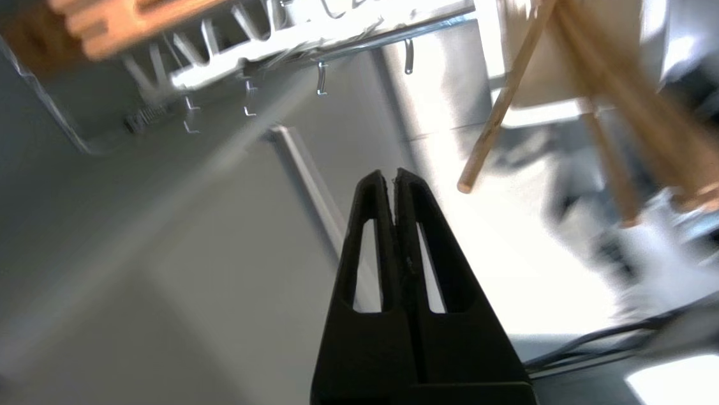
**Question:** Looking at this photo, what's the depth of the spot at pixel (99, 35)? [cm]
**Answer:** 30.2 centimetres

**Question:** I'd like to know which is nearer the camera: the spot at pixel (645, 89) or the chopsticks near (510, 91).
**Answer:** the spot at pixel (645, 89)

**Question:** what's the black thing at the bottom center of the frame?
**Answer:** It's the gripper's own pair of fingers, with slots cut through them.

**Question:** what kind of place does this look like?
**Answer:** Indoors, probably a kitchen

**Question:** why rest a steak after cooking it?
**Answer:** So it keeps more of its juices

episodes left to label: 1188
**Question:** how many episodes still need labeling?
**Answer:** There are 1188 episodes left to label.

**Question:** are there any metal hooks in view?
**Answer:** Yes, there are.

